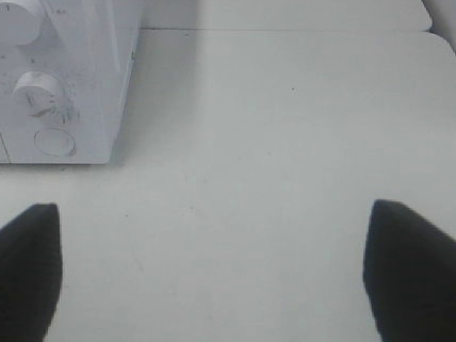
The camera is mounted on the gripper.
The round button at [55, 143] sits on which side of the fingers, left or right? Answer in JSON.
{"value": "left"}
